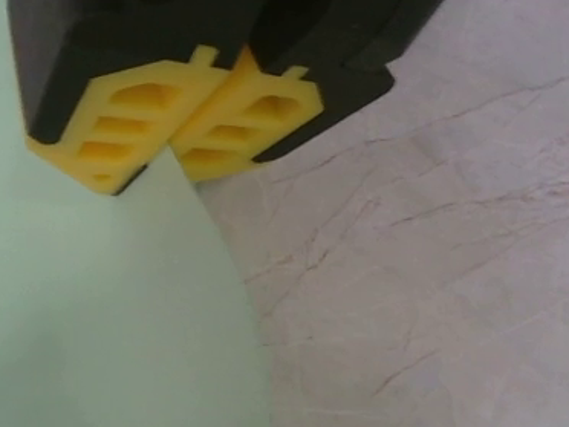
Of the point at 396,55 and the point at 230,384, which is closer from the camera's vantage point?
the point at 396,55

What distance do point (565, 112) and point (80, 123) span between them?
0.12 m

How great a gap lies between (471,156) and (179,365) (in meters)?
0.09

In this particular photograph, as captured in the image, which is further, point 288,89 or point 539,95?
point 539,95

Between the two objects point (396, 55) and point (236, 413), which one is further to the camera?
point (236, 413)

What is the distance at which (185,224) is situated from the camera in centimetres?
14.2

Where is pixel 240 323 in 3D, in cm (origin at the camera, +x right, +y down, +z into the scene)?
(-1.0, 2.6, 14.1)

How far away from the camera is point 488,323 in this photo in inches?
5.92

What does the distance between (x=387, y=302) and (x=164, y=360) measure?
5.8cm

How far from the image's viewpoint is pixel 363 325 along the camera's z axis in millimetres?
153

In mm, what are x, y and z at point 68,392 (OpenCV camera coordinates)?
(-55, 45, 143)

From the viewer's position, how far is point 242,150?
0.421 ft

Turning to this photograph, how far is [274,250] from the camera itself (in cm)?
16.2

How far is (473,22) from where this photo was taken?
0.18 metres

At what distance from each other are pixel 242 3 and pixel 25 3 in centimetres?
4.1

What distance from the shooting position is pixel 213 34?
0.09m

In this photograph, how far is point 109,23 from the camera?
0.08 metres

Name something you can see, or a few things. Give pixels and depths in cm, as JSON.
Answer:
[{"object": "marbled table", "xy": [496, 290], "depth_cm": 15.3}]
